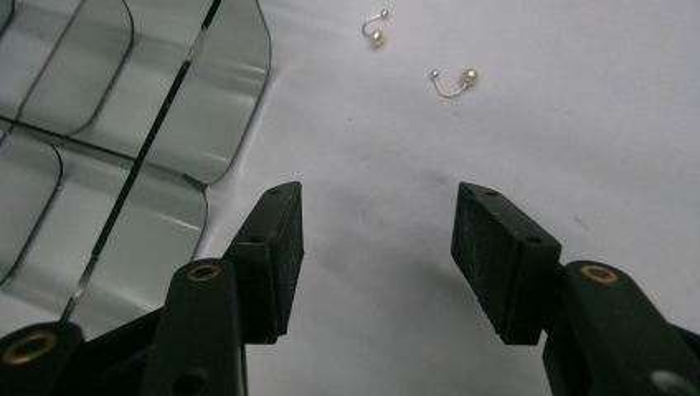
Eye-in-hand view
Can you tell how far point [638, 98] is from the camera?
Depth: 12.6 centimeters.
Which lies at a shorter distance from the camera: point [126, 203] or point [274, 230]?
Point [274, 230].
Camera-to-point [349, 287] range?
11.7 centimeters from the camera.
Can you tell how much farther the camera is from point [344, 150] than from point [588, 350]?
Depth difference is 7.5 centimeters.
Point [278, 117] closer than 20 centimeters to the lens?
Yes
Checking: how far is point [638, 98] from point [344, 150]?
Around 10.6 centimeters.
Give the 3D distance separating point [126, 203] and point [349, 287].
Roughly 8.6 centimeters in a straight line.
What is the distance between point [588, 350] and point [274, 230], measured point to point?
Around 5.6 centimeters, point to point.
